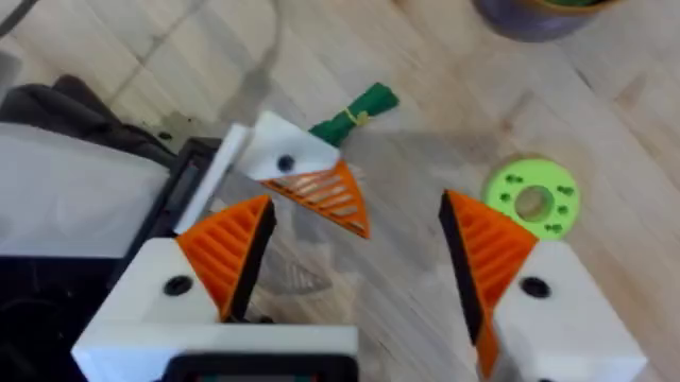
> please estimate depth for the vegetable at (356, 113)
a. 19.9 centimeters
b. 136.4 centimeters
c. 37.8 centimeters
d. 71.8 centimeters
c
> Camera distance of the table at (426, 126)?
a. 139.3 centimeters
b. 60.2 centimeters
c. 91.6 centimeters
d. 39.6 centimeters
d
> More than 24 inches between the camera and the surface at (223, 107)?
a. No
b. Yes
a
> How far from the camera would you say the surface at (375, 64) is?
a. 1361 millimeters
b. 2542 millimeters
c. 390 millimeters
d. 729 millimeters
c
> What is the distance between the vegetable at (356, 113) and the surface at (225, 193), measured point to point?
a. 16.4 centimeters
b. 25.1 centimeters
a
